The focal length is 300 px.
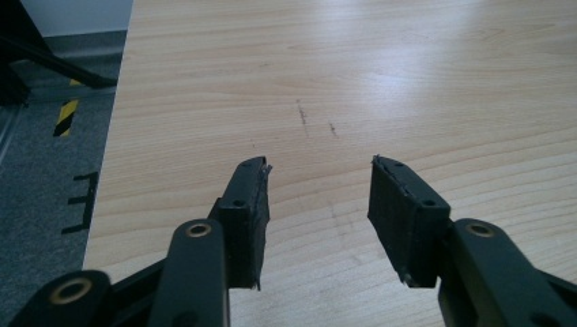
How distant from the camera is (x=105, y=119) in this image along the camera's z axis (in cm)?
105.2

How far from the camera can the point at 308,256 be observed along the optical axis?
6.70 inches

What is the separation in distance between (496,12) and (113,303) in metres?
0.475

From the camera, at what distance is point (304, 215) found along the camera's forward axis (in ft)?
0.610

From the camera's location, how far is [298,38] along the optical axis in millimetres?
313

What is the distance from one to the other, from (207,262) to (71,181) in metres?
1.052

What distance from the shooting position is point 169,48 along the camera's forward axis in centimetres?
29.4

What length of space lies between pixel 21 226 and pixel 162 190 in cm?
90.0

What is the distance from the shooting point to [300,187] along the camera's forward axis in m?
0.199

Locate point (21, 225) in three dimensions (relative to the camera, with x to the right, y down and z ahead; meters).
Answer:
(-0.732, 0.169, 0.802)

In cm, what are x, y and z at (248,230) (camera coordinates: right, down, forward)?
(-1.0, 1.7, 7.6)

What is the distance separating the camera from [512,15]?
1.190ft

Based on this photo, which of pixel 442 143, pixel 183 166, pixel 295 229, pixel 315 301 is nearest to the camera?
pixel 315 301

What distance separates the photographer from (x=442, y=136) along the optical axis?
0.764 ft

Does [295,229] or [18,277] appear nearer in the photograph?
[295,229]

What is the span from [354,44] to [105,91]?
1.150m

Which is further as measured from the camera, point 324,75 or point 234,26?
point 234,26

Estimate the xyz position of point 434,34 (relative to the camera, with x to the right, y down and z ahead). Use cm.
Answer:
(16.3, -14.4, 32.8)

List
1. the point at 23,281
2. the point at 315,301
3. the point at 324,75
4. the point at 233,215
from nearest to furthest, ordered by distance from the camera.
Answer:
1. the point at 233,215
2. the point at 315,301
3. the point at 324,75
4. the point at 23,281

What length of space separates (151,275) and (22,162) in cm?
118.2

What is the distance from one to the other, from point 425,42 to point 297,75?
154mm

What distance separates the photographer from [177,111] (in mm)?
240
